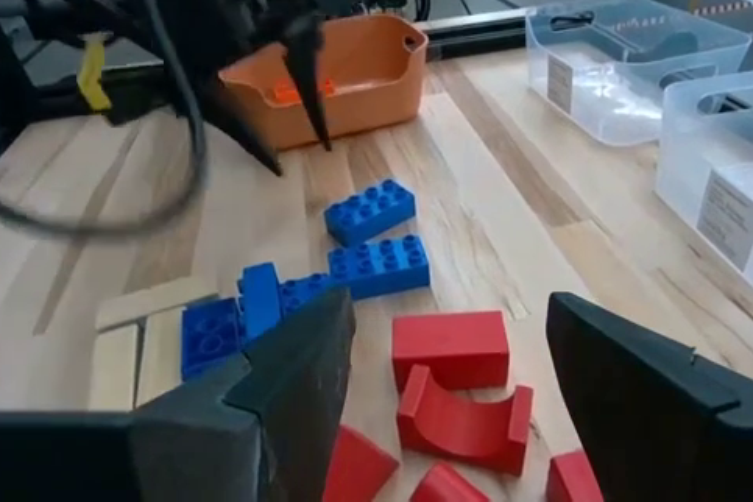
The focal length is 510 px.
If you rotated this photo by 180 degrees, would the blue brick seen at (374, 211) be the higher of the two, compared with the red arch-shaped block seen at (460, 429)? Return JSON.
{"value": "no"}
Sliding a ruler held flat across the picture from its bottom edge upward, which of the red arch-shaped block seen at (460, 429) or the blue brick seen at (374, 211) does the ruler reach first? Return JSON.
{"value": "the red arch-shaped block"}
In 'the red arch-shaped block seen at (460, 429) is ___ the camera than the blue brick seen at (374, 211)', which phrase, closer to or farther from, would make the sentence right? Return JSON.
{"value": "closer to"}
